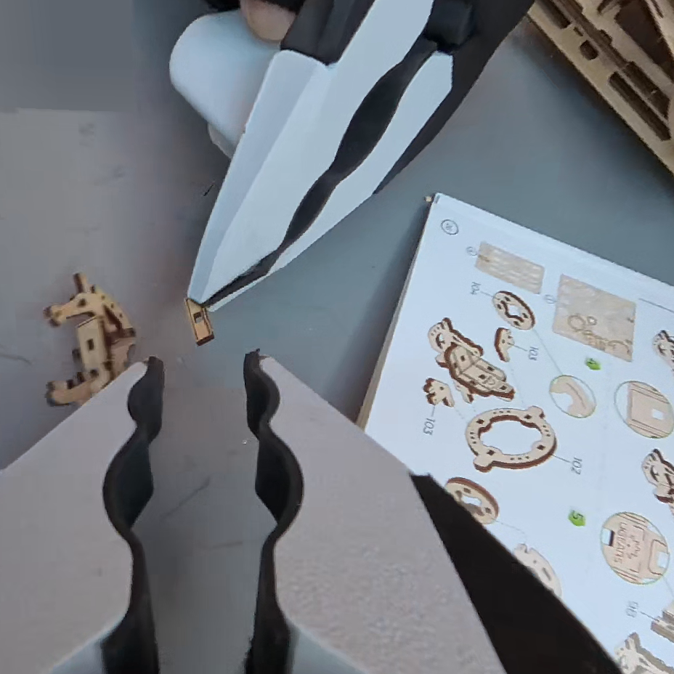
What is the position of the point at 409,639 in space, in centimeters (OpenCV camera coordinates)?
(0.8, 3.6, 6.9)

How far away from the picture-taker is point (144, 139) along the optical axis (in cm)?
21.2

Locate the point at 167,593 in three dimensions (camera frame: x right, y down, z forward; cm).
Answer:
(-4.8, 7.3, 15.3)

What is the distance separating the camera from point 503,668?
0.068 m

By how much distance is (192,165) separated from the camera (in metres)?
0.212

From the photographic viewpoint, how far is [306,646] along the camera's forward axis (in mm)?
65

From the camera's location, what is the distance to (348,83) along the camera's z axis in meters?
0.152

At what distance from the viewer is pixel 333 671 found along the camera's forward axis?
0.064m

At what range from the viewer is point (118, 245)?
7.57 inches

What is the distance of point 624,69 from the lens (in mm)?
250

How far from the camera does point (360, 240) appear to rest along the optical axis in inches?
8.58
